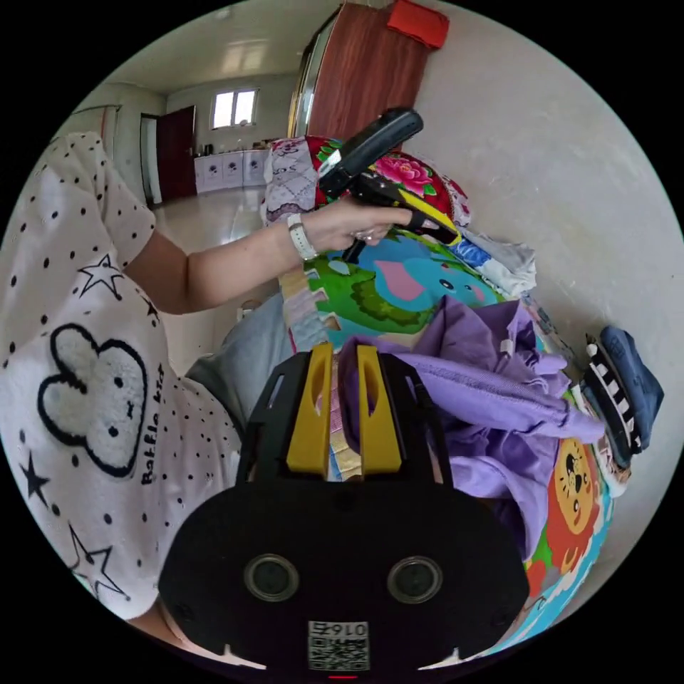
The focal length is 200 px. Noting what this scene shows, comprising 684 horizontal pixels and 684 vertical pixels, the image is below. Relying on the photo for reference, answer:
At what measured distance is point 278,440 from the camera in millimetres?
65

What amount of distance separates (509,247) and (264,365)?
3.623 ft

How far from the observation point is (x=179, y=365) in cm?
87.0

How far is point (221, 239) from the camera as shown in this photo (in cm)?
164.2

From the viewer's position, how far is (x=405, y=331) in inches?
15.37

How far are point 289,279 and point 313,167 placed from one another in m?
0.553

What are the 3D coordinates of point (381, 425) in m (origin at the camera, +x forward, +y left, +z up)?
(0.071, -0.014, -0.029)

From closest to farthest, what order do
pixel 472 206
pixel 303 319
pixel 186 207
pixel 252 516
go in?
pixel 252 516 → pixel 303 319 → pixel 472 206 → pixel 186 207

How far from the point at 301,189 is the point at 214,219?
2.251 meters

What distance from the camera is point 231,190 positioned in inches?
104.70

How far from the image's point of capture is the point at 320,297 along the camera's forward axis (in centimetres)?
42.4

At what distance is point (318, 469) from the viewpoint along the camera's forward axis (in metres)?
0.058

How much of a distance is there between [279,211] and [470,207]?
1.067 meters

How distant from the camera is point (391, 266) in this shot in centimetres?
55.5

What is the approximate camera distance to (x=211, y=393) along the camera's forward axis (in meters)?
0.399

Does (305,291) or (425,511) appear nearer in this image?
(425,511)

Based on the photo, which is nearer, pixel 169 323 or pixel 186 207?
pixel 169 323

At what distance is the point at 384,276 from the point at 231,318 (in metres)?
0.983

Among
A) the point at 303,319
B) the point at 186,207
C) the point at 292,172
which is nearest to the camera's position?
the point at 303,319

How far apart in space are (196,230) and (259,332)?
7.754 ft

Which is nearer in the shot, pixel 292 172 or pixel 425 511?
pixel 425 511

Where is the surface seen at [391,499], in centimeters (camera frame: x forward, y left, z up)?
(4.5, -1.3, -4.1)

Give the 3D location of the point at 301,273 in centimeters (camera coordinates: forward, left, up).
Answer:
(48.1, 10.8, 18.6)
